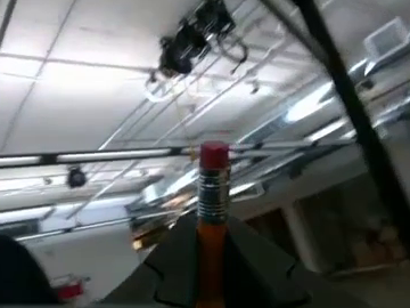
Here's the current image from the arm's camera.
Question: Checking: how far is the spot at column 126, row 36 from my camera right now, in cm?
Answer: roughly 283.7 cm

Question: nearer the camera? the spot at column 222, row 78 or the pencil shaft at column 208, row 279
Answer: the pencil shaft at column 208, row 279

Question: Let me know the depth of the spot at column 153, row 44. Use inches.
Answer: roughly 119.4 in

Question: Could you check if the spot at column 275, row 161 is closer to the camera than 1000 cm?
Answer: yes

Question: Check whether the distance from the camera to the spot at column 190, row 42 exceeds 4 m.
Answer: no

